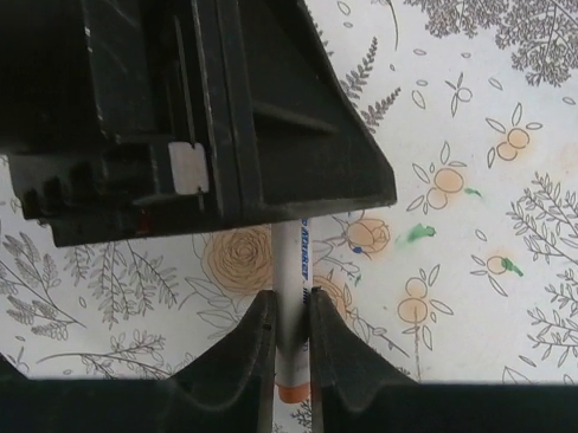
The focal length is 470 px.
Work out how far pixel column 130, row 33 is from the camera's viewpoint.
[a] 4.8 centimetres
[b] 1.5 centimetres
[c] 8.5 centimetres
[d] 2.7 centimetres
[c]
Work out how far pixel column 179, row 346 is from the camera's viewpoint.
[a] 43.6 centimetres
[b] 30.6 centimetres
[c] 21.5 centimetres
[c]
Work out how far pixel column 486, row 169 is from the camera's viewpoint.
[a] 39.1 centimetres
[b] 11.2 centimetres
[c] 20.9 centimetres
[c]
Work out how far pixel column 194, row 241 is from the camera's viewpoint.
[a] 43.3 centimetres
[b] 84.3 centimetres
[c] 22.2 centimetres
[c]
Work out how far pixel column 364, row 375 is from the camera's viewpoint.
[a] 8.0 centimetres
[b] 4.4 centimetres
[a]
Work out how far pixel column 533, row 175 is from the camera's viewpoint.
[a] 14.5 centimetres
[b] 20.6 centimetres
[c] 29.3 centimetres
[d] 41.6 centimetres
[b]
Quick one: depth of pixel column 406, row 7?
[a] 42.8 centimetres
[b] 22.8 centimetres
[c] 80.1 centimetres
[b]
